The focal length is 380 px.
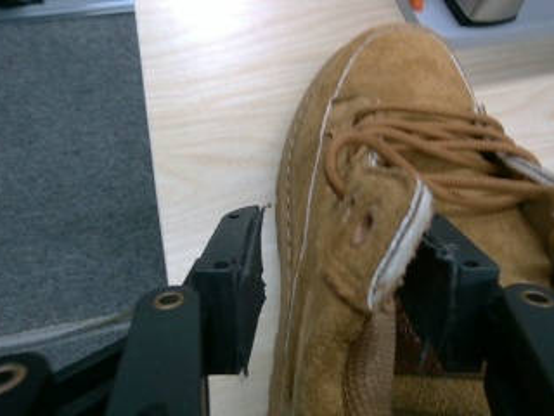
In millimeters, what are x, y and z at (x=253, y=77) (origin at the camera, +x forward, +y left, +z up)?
(264, 16, 91)

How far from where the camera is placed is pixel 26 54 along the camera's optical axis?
102.7 cm

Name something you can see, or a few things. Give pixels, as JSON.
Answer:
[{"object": "boot", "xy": [341, 260]}]

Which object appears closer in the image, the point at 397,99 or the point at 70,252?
the point at 397,99

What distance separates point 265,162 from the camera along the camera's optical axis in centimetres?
23.9

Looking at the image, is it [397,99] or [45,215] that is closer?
[397,99]

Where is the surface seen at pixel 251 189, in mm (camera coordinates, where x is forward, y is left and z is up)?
(231, 15, 11)

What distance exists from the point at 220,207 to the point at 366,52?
0.387ft

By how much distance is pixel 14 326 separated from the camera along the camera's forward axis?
2.495ft

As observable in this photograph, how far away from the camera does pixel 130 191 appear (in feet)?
2.91

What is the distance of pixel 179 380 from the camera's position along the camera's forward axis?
2.08 inches

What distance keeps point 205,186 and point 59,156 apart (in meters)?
0.83

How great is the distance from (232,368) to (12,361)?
37 millimetres

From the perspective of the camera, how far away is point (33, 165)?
2.962 ft

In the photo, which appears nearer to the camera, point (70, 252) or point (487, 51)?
point (487, 51)

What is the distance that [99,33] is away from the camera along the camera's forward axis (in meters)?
1.07

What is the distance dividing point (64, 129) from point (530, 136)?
3.243ft

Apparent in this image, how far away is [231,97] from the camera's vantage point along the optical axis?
256mm
